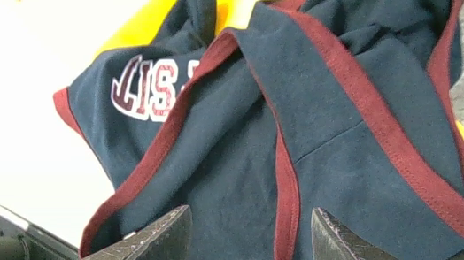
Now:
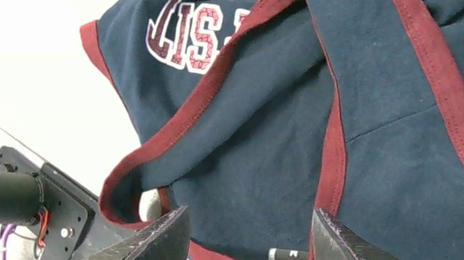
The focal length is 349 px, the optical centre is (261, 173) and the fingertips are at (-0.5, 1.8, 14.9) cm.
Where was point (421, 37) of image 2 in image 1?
[338, 65]
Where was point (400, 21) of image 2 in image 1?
[319, 55]
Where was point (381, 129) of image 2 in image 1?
[321, 148]
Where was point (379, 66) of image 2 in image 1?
[309, 94]
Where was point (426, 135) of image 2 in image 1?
[360, 148]
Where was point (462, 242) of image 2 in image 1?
[406, 239]
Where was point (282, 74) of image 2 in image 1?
[229, 112]
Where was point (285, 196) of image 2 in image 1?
[250, 222]
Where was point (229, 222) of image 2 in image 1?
[203, 254]
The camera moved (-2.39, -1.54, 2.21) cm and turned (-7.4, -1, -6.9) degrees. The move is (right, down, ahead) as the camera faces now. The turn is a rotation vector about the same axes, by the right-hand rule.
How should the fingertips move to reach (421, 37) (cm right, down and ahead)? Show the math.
Same point in image 1: (338, 65)
Lens distortion: small
With the camera's turn undone = (338, 65) rotated by (7.4, 1, 6.9) degrees = (364, 24)
Parallax in x = 364 - 421 = -57 px
Pixels from centre = 364 - 261 = 103 px
Depth = (focal length * move right - pixels from centre * move ahead) / parallax = (349 * (-2.39) - 103 * 2.21) / (-57) = (-834.11 - 227.63) / (-57) = -1061.74 / (-57) = 18.6 cm
Right of the camera = (x - centre x) * depth / focal length = (421 - 261) * 18.6 / 349 = 8.5 cm
Down from the camera = (y - centre y) * depth / focal length = (37 - 173) * 18.6 / 349 = -7.2 cm
Offset = (right, down, depth) - fingertips = (8.5, -7.2, 18.6) - (-0.5, 1.8, 14.9) = (9.0, -9.0, 3.7) cm
If I closed now, would that point be between the fingertips? no
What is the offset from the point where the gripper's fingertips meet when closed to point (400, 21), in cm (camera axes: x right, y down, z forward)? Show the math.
Same point in image 1: (319, 55)
Lens distortion: small
With the camera's turn undone = (319, 55) rotated by (7.4, 1, 6.9) degrees = (346, 11)
Parallax in x = 346 - 400 = -54 px
Pixels from centre = 346 - 261 = 85 px
Depth = (focal length * move right - pixels from centre * move ahead) / parallax = (349 * (-2.39) - 85 * 2.21) / (-54) = (-834.11 - 187.85) / (-54) = -1021.96 / (-54) = 18.9 cm
Right of the camera = (x - centre x) * depth / focal length = (400 - 261) * 18.9 / 349 = 7.5 cm
Down from the camera = (y - centre y) * depth / focal length = (21 - 173) * 18.9 / 349 = -8.2 cm
Offset = (right, down, depth) - fingertips = (7.5, -8.2, 18.9) - (-0.5, 1.8, 14.9) = (8.0, -10.0, 4.0) cm
If I closed now, would that point be between the fingertips? no
